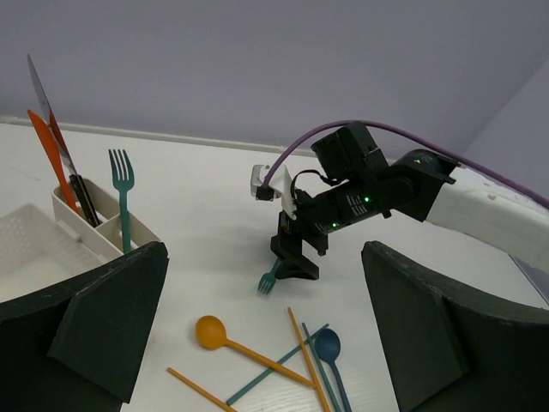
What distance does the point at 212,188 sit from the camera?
2.063 feet

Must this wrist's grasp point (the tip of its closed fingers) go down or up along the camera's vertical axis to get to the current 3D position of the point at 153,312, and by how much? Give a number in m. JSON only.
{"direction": "down", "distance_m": 0.024}

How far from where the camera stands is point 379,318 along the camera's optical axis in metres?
0.126

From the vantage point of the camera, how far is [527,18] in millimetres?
685

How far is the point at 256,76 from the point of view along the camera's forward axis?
26.09 inches

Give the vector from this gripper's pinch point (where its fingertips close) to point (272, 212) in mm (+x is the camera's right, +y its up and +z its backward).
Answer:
(-3, 13, -483)

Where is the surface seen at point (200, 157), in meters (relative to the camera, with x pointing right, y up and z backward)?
(-0.155, 0.108, -0.679)

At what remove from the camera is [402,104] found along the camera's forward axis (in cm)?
79.2

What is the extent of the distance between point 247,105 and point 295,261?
395mm

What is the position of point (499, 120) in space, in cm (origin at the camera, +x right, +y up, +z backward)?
(58.6, 23.8, -87.4)

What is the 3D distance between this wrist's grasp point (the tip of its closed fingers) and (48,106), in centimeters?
28.8

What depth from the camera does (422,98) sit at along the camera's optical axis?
0.790m

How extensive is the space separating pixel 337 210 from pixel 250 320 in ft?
0.645

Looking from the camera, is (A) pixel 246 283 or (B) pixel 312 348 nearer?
(B) pixel 312 348

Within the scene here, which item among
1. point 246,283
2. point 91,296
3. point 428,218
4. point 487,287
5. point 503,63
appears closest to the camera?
point 91,296

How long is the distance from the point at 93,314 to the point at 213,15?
59.2cm

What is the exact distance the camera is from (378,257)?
12.7 cm

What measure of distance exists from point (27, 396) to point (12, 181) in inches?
22.41

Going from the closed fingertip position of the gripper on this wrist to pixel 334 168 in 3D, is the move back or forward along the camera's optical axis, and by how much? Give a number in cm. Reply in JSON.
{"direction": "forward", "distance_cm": 27.1}

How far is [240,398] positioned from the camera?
401 mm

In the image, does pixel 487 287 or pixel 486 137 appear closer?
pixel 487 287

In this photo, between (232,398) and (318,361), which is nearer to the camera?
(232,398)

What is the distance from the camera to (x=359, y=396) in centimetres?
44.7

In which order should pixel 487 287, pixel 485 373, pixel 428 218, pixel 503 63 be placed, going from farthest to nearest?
pixel 503 63 → pixel 487 287 → pixel 428 218 → pixel 485 373

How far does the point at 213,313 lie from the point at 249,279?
80mm

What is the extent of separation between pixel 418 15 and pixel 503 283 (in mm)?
568

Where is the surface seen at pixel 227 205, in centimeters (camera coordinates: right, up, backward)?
(-8.9, 1.0, -61.0)
